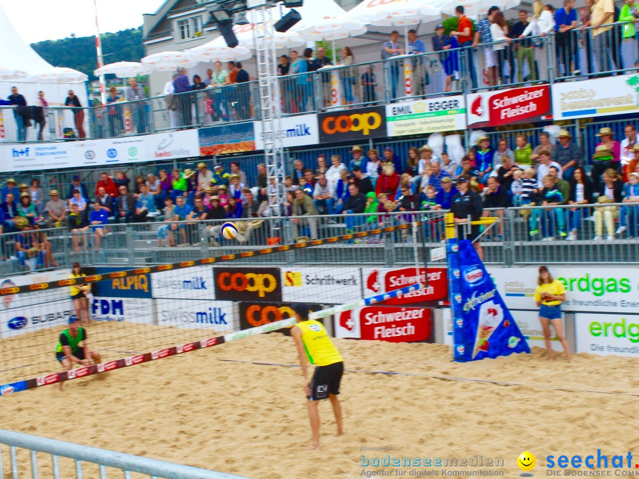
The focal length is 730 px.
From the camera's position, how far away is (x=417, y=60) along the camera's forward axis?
52.1ft

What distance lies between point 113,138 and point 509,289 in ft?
43.2

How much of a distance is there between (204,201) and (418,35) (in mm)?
7466

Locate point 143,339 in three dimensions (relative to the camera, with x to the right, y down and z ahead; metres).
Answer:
(-3.38, 1.92, 14.06)

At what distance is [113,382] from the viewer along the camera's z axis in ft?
38.4

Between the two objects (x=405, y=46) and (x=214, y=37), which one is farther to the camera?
(x=214, y=37)

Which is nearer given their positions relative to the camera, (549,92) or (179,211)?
(549,92)

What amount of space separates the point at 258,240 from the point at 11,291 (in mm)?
7569

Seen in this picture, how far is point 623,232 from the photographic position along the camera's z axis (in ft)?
34.9

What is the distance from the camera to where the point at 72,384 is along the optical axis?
11.8 metres

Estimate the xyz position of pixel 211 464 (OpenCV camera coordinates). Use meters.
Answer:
(-1.12, 2.33, 7.59)

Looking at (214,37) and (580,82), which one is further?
(214,37)

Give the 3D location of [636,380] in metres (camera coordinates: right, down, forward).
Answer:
(4.03, 1.80, 9.38)

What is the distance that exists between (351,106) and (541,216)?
6819 mm

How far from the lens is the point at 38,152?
68.0ft

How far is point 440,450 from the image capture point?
7458 mm

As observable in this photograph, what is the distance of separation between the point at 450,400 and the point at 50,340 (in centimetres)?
978

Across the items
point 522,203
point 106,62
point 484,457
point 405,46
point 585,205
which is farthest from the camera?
point 106,62

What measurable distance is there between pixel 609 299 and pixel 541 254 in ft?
3.97

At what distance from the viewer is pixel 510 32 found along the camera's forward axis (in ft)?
49.9

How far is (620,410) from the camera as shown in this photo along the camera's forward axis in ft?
27.1

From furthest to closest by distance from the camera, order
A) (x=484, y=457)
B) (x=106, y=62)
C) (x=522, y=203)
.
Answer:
1. (x=106, y=62)
2. (x=522, y=203)
3. (x=484, y=457)

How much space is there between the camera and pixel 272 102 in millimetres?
16225
